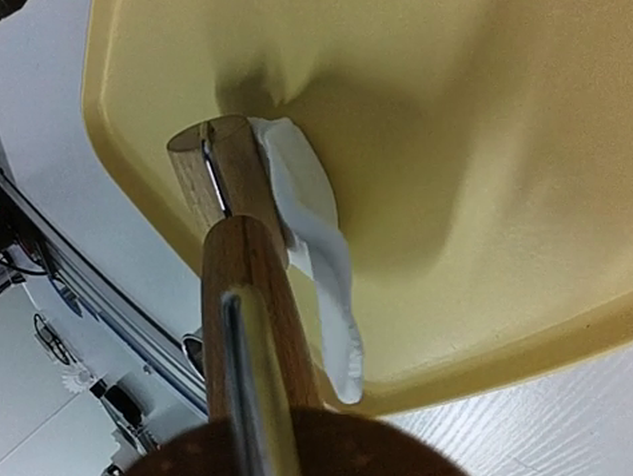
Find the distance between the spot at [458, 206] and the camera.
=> I'd say 131 millimeters.
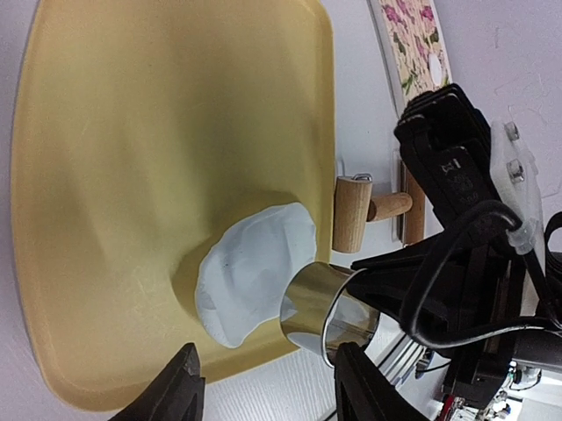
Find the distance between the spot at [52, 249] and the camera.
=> I'd say 127 millimeters.
